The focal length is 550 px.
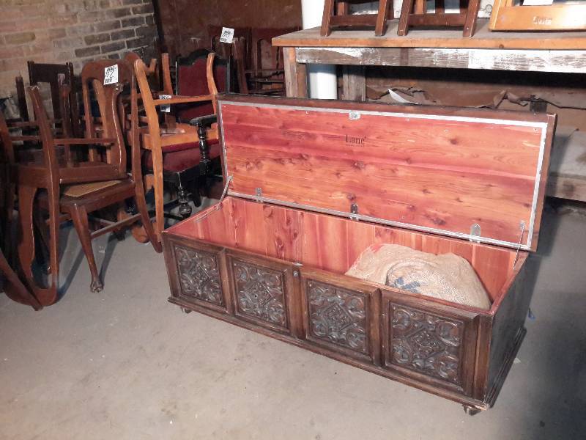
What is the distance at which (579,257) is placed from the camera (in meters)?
2.64

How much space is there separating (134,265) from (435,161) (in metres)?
1.68

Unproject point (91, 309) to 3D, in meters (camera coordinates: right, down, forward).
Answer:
(-0.90, 0.40, 2.45)

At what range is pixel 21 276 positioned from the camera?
8.21ft

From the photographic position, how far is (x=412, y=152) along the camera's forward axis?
193 centimetres

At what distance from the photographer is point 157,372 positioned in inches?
79.3

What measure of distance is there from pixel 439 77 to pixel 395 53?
1.18 metres

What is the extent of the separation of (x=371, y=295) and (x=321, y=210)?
63 centimetres

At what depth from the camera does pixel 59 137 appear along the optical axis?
3.56m

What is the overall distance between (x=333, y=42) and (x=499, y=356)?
1.47 meters

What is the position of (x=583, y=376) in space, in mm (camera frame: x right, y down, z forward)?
(980, 528, 1855)

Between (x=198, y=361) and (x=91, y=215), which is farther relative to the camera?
(x=91, y=215)

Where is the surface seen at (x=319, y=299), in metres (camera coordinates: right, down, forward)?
(0.09, 0.26, 1.80)

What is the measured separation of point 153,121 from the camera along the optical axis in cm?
273

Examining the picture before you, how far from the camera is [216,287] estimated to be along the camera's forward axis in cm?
207

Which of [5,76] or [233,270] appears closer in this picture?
[233,270]

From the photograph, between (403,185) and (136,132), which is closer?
(403,185)

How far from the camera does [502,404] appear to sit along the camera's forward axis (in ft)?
5.76

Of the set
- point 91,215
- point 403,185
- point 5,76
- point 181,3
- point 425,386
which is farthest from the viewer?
point 181,3

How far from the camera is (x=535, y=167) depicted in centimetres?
171

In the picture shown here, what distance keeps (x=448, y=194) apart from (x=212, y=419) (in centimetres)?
109

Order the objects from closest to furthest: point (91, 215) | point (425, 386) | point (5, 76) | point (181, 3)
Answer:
point (425, 386) < point (91, 215) < point (5, 76) < point (181, 3)

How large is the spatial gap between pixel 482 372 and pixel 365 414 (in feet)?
1.31
